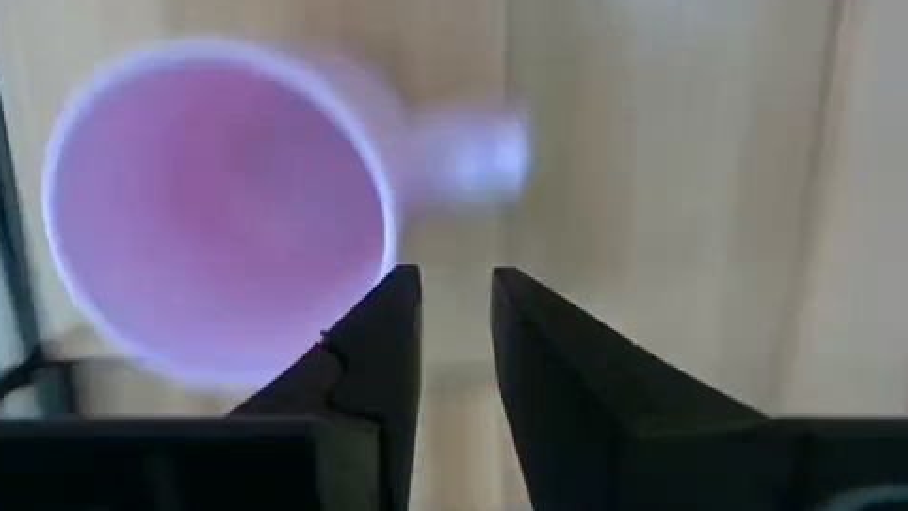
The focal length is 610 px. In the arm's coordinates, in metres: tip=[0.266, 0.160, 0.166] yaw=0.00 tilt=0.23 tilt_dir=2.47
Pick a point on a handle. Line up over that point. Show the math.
Handle: at (464, 155)
Spot straight below the gripper: (491, 161)
Gap right in the image ≈ -0.011 m
Gap up in the image ≈ 0.002 m
Image right, in the arm's axes = (cos(yaw), sin(yaw)) = (cos(0.00), sin(0.00)) = (1.000, 0.000)
Image up, in the arm's axes = (-sin(yaw), cos(yaw)) = (0.000, 1.000)
Move = gap right * image right + gap up * image up = -0.011 * (1.000, 0.000) + 0.002 * (0.000, 1.000) = (-0.011, 0.002) m
Goal = tip + move = (0.266, 0.160) + (-0.011, 0.002) = (0.255, 0.162) m
Length of the move = sqrt((-0.011)^2 + 0.002^2) = 0.011 m
Already lined up (within 0.02 m)? 0.011 < 0.02, so yes
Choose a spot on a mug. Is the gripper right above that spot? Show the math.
Mug: at (217, 208)
Spot straight below the gripper: (491, 161)
Gap right in the image ≈ -0.113 m
Gap up in the image ≈ -0.020 m
Image right, in the arm's axes = (cos(yaw), sin(yaw)) = (cos(0.00), sin(0.00)) = (1.000, 0.000)
Image up, in the arm's axes = (-sin(yaw), cos(yaw)) = (0.000, 1.000)
Move = gap right * image right + gap up * image up = -0.113 * (1.000, 0.000) + (-0.020) * (0.000, 1.000) = (-0.113, -0.020) m
Goal = tip + move = (0.266, 0.160) + (-0.113, -0.020) = (0.153, 0.140) m
Length of the move = sqrt((-0.113)^2 + (-0.020)^2) = 0.115 m
Lined up (within 0.02 m)? 0.115 >= 0.02, so no
